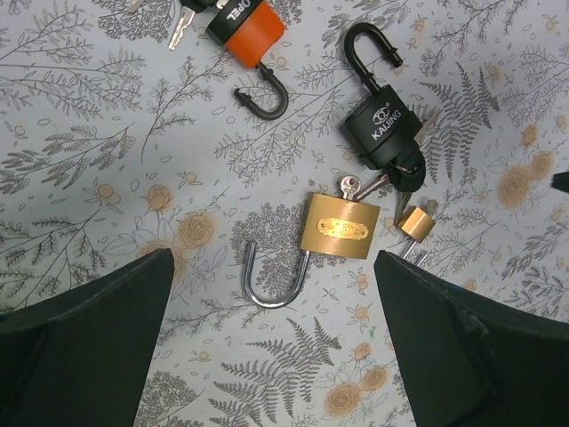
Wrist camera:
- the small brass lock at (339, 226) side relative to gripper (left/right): right
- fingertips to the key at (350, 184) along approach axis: 5.4 inches
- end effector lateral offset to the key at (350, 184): 2.6 inches to the right
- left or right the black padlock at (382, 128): right
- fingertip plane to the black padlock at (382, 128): 6.1 inches
